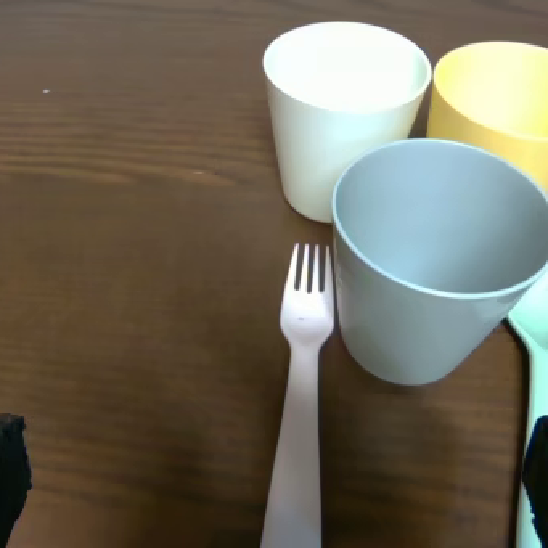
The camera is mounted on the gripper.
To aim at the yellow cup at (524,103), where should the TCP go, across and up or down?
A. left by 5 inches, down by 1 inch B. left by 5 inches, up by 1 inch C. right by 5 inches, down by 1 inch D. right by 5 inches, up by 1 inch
D.
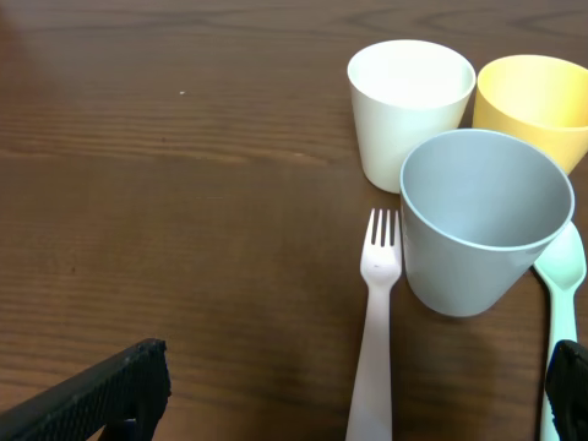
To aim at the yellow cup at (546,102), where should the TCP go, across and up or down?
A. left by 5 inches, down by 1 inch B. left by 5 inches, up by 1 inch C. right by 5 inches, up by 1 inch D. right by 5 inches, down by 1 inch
C.
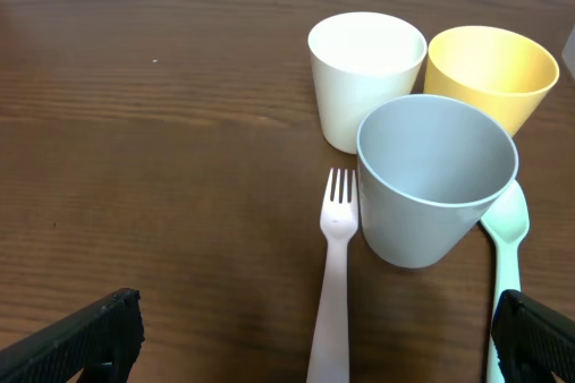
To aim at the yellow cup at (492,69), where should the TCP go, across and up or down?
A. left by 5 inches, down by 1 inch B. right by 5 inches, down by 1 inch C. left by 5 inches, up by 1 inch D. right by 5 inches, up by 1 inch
D.
